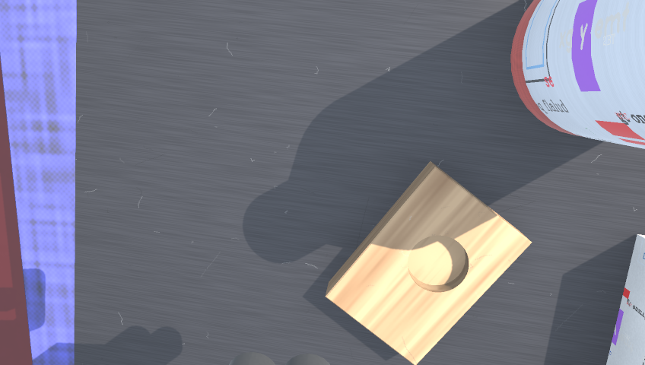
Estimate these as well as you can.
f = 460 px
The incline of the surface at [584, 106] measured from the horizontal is 90 degrees.
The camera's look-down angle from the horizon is 78 degrees.
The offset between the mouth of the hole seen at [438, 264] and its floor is 0.7 centimetres.
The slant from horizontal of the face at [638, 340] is 90 degrees.
